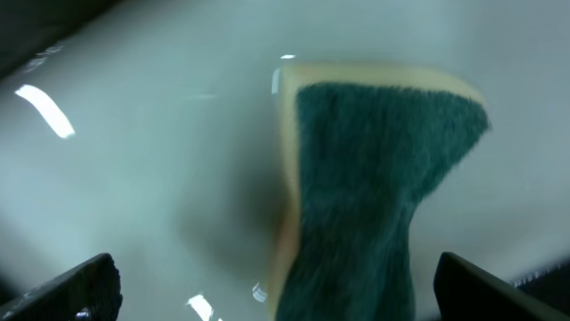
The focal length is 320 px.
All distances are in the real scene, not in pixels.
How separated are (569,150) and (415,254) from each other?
0.228ft

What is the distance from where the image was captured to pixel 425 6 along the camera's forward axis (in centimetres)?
9.9

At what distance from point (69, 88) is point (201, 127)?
0.043 metres

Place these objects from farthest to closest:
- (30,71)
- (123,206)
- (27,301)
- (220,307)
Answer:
(220,307) > (123,206) > (30,71) > (27,301)

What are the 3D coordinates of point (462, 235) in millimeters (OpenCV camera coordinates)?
(73, 31, 133)

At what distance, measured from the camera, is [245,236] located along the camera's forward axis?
4.90 inches

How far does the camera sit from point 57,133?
103 millimetres

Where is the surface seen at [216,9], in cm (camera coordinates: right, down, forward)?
(-2.1, -4.5, 9.4)

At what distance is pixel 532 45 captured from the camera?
0.106 m

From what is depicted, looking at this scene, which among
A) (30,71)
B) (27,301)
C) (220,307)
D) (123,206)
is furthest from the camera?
(220,307)

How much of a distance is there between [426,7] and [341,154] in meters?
0.053

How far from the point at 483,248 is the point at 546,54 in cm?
7.8

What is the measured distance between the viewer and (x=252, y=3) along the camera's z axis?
0.094 meters

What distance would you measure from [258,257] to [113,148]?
0.068 meters

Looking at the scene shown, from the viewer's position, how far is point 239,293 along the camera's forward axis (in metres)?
0.135

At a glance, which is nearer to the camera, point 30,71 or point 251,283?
point 30,71

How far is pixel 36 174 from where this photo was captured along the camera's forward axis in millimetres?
108

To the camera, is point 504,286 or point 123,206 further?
point 123,206

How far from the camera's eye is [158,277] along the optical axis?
0.129 m

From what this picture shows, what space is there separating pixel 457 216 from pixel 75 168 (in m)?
0.145

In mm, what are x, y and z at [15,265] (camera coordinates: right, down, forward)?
(-106, 41, 121)

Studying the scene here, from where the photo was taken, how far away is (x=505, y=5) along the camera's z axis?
0.101m

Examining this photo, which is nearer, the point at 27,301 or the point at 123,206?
the point at 27,301
